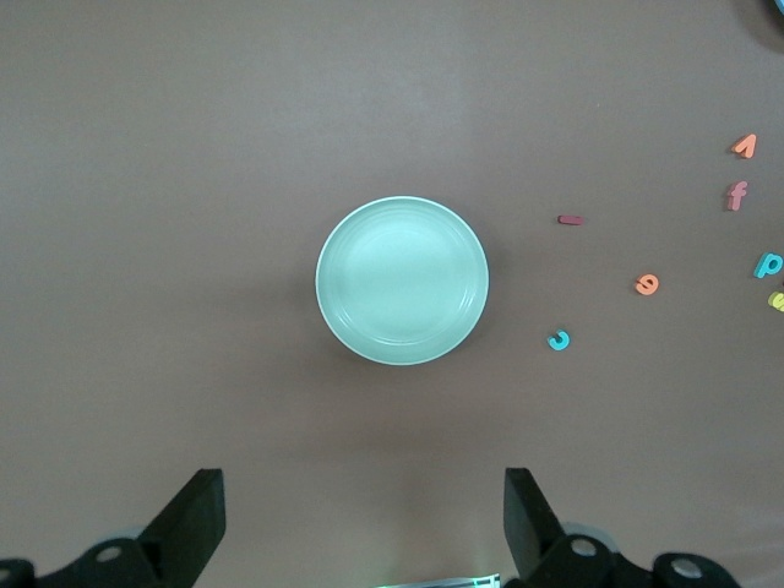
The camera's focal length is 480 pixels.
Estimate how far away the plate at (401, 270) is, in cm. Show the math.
Physical size ≈ 19.7 cm
Edge pixels: (316, 280), (488, 280)
Size in pixels = 488 − 316 = 172 px
Depth = focal length × physical size ÷ size in pixels = 480 × 19.7 ÷ 172 = 55.0 cm
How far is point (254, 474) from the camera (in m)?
0.62
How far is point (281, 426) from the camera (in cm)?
61.0
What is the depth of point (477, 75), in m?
0.52
